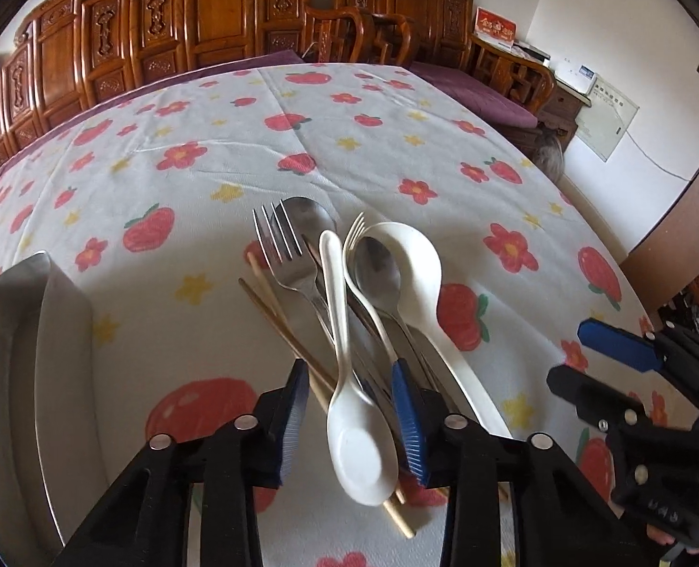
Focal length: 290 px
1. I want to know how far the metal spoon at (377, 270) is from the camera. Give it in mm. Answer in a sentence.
The depth is 174 mm.
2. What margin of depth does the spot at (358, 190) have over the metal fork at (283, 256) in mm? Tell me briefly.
Roughly 63 mm.
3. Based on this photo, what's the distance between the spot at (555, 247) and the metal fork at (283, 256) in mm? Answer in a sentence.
My estimate is 259 mm.
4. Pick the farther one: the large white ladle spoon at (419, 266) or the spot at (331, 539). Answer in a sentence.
The large white ladle spoon at (419, 266) is further.
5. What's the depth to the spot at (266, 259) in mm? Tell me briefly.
172 mm or so.
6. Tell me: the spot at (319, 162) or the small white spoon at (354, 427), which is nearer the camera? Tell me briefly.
Should be the small white spoon at (354, 427).
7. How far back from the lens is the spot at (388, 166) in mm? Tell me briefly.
Close to 265 mm.
